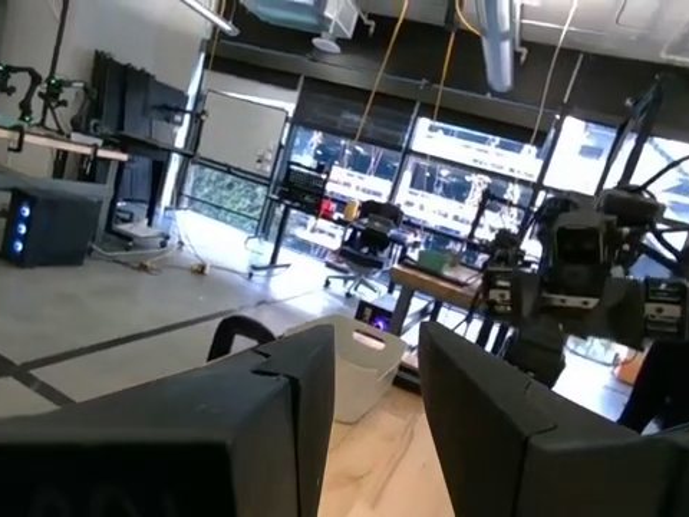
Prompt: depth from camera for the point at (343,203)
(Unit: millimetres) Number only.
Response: 4255

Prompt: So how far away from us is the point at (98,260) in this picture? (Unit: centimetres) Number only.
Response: 347.1

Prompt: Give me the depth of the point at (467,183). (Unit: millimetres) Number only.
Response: 4186

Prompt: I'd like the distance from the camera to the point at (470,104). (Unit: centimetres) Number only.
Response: 426.0

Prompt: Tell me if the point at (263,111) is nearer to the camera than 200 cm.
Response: nope

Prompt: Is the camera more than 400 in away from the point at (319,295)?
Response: nope

